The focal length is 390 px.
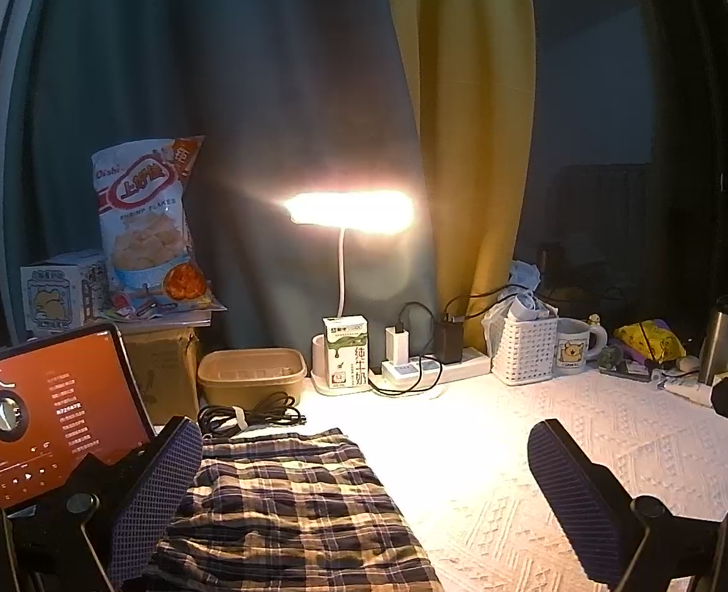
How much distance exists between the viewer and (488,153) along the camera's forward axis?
1.841 ft

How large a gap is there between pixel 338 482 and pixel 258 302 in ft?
1.176

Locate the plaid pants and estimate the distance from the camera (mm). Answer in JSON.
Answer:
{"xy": [280, 531], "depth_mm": 265}

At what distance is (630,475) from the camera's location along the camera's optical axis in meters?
0.345

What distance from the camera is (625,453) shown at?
15.23 inches

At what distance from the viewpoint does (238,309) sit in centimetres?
63.1

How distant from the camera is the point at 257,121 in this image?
0.516 m

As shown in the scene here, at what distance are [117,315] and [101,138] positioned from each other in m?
0.308

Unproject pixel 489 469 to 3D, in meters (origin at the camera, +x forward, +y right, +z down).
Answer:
(0.405, 0.149, 0.205)

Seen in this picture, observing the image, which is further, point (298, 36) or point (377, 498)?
point (298, 36)

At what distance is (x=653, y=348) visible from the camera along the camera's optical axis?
575 millimetres

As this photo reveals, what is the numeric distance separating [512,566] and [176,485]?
323 mm

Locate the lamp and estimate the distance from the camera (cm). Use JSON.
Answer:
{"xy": [349, 206], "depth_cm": 49.5}

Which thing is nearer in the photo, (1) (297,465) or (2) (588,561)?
(2) (588,561)

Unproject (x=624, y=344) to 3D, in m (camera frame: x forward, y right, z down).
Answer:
(0.653, 0.534, 0.095)

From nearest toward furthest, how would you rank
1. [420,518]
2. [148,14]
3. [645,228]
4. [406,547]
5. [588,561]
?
[588,561] → [406,547] → [420,518] → [148,14] → [645,228]

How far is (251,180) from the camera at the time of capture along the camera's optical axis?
54.2 centimetres

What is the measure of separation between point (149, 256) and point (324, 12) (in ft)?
1.463

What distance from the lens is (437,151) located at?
575mm
